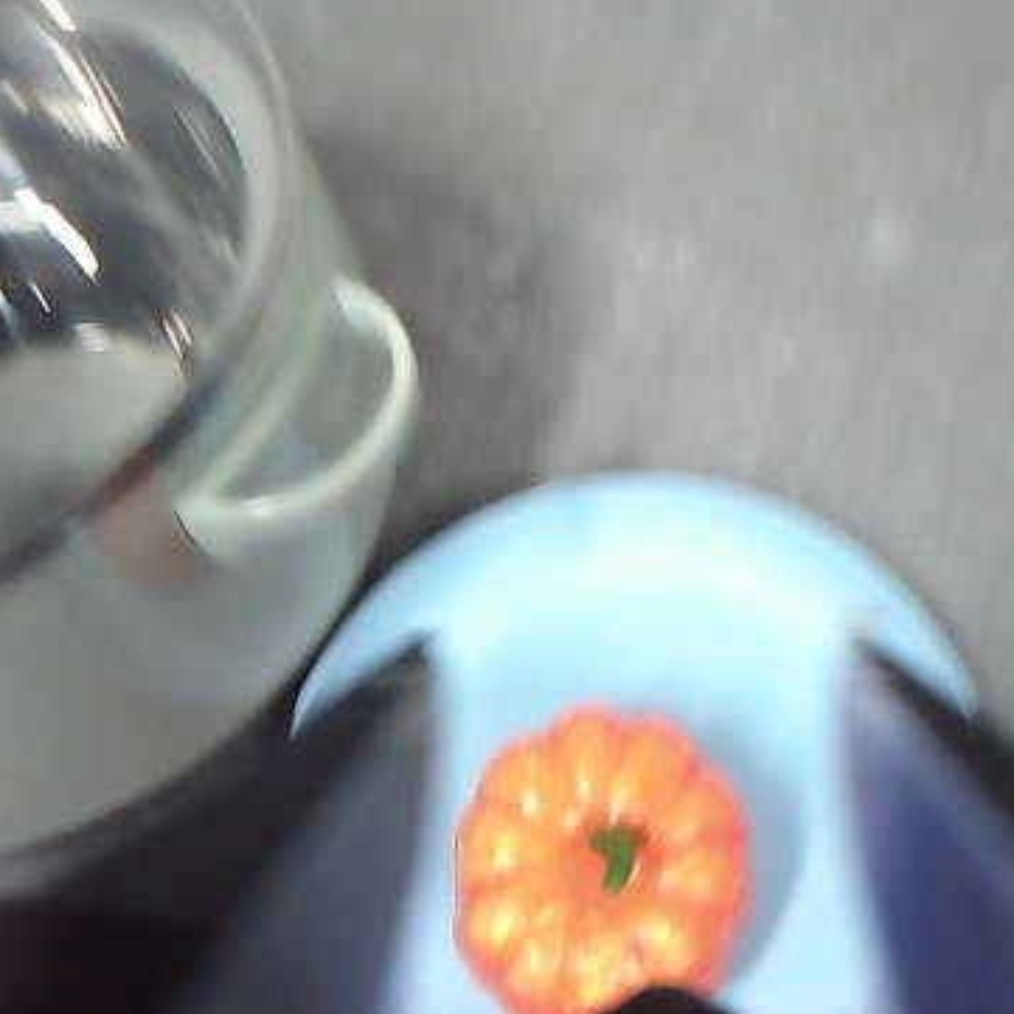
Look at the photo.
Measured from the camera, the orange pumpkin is 30.0 centimetres away.
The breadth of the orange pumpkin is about 7.1 centimetres.
